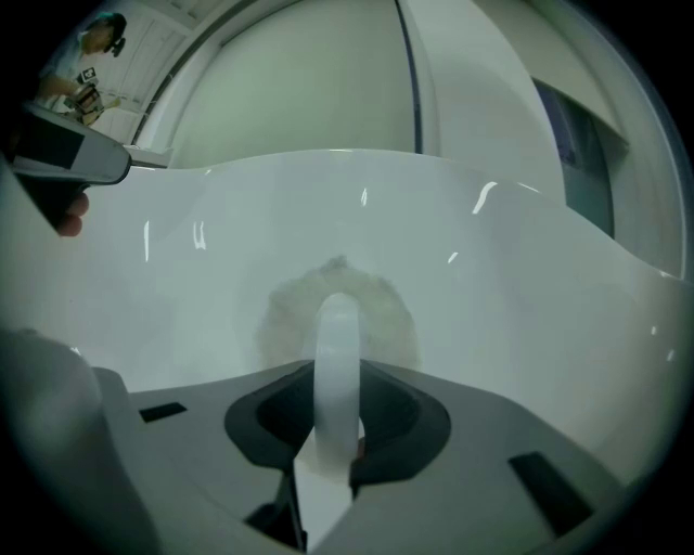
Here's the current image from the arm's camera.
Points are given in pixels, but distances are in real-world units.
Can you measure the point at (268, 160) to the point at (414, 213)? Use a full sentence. distance from the point at (268, 160) to the point at (414, 213) is roughly 18.2cm
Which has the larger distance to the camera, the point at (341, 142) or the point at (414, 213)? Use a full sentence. Given the point at (341, 142) and the point at (414, 213), the farther one from the lens is the point at (341, 142).
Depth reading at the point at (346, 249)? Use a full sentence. The camera sees the point at (346, 249) at a depth of 14.8cm.
